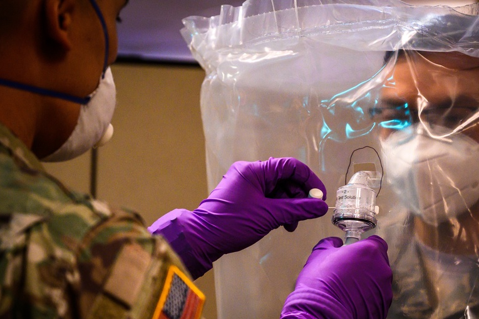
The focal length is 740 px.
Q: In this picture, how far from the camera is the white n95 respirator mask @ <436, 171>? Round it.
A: 0.89 metres
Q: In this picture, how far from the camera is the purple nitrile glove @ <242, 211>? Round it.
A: 0.88 metres
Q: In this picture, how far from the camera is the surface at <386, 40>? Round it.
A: 0.91 metres
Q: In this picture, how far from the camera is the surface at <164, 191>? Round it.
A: 1.25 metres
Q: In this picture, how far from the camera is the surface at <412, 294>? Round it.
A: 0.89 metres
